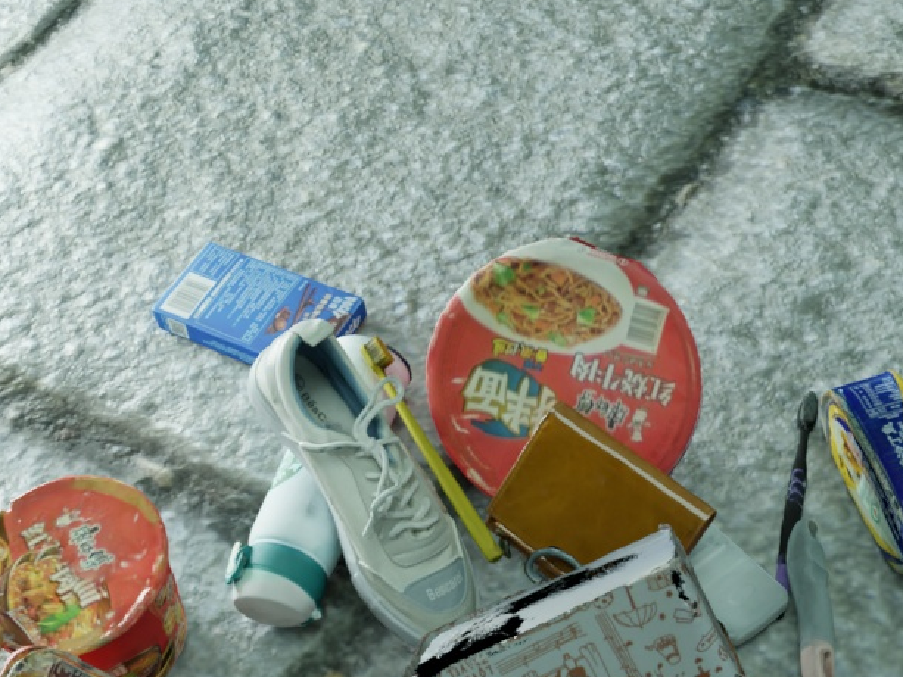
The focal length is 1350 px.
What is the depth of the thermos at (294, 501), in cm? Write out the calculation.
Edge pixels: (367, 335), (260, 624)
Physical size across the line of sight ≈ 22.2 cm
Size in pixels = √((367 − 260)² + (624 − 335)²) = 308 px
Depth = focal length × physical size ÷ size in pixels = 1350 × 22.2 ÷ 308 = 97.3 cm
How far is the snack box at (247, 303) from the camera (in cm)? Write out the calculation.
Edge pixels: (186, 268), (355, 330)
Physical size across the line of sight ≈ 14.6 cm
Size in pixels = √((355 − 186)² + (330 − 268)²) = 180 px
Depth = focal length × physical size ÷ size in pixels = 1350 × 14.6 ÷ 180 = 109.5 cm
